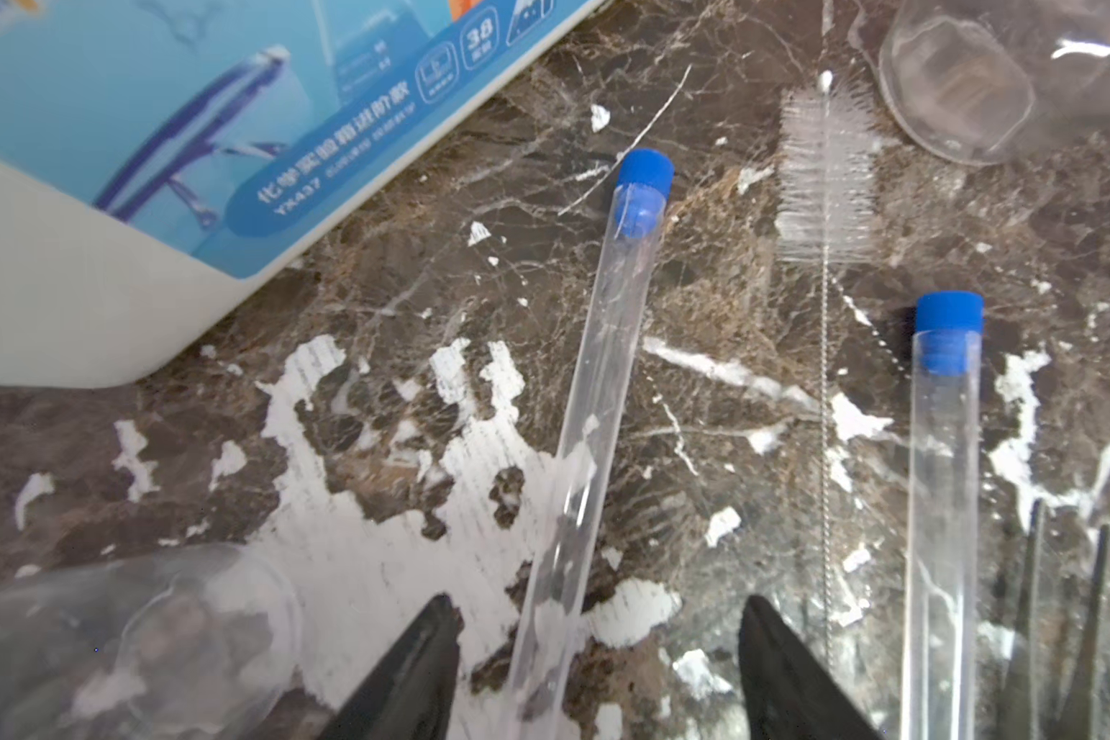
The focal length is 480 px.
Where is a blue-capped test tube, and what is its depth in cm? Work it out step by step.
Position in the image: (941, 540)
Opposite edges: (907, 534), (977, 536)
Apparent size = sqrt((977 - 907)^2 + (536 - 534)^2) = 70 px
Real size: about 2.0 cm
Distance from the camera = focal length * real size / apparent size = 480 * 2.0 / 70 = 13.7 cm
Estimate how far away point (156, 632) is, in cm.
8.3
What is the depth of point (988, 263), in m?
0.152
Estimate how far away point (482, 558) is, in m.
0.126
